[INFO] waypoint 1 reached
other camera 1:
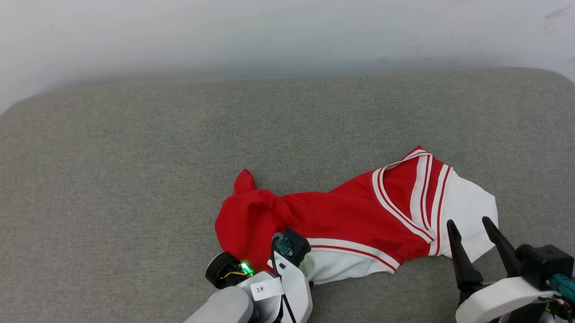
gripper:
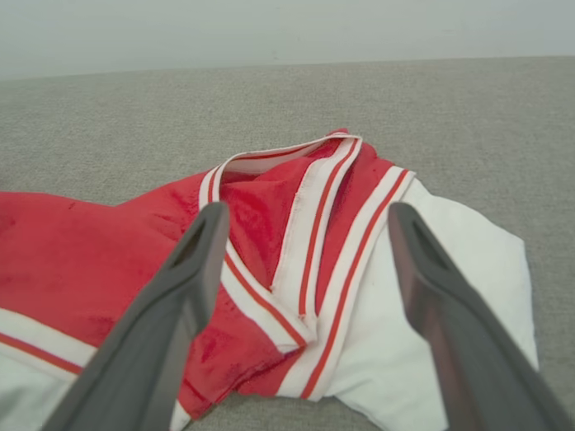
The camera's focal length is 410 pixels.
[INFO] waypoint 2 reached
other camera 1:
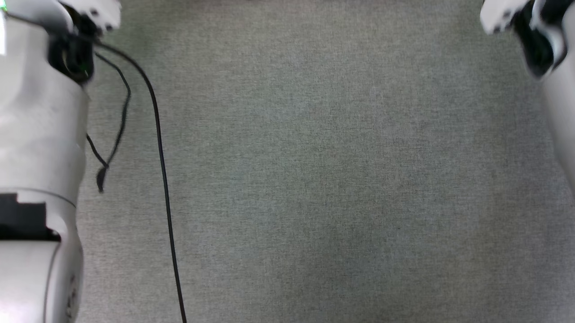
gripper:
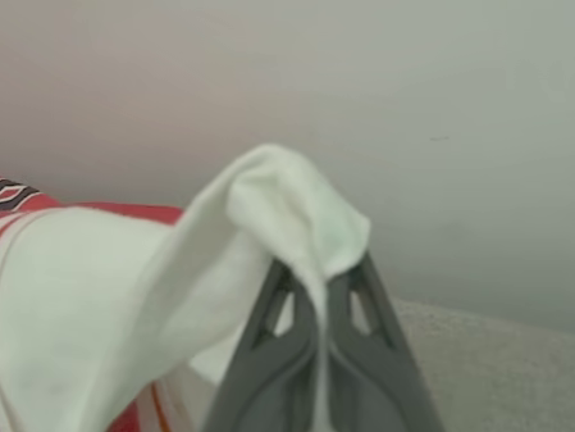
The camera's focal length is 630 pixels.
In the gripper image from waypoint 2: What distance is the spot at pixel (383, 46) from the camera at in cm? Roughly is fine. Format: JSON {"estimate_cm": 31}
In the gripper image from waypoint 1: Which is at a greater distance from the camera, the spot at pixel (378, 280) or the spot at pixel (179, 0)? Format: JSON {"estimate": "spot at pixel (179, 0)"}
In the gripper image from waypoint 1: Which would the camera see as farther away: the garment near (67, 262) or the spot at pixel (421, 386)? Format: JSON {"estimate": "garment near (67, 262)"}
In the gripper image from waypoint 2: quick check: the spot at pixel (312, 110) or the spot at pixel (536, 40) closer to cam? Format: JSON {"estimate": "spot at pixel (536, 40)"}
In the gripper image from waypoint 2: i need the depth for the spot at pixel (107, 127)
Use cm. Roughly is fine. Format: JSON {"estimate_cm": 38}
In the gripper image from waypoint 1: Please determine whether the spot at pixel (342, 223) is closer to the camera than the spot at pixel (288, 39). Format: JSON {"estimate": true}
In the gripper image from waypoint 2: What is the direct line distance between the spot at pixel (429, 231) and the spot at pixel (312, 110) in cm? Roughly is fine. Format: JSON {"estimate_cm": 11}
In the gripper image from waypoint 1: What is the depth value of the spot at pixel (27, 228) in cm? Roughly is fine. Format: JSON {"estimate_cm": 23}
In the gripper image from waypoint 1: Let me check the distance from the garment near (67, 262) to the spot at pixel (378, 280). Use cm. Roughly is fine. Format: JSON {"estimate_cm": 17}
